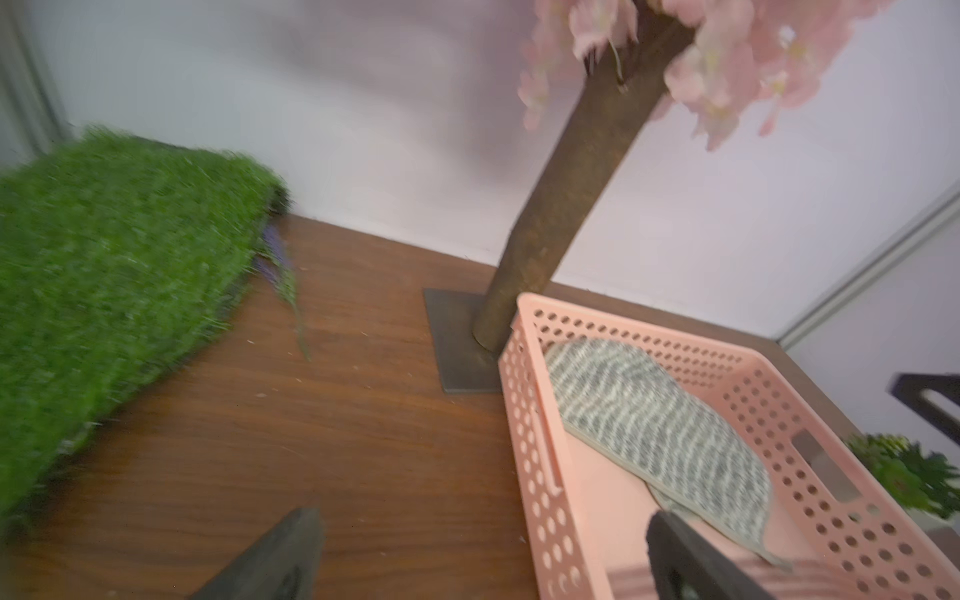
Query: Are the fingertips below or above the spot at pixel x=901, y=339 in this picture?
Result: The fingertips appear below the spot at pixel x=901, y=339 in the picture.
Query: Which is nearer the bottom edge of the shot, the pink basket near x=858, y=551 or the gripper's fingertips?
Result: The pink basket near x=858, y=551 is closer to the bottom edge than the gripper's fingertips.
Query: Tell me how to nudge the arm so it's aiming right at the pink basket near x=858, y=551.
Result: Jog 357 mm right and 242 mm down.
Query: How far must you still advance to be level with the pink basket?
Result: Roughly 122 mm ahead of the tips.
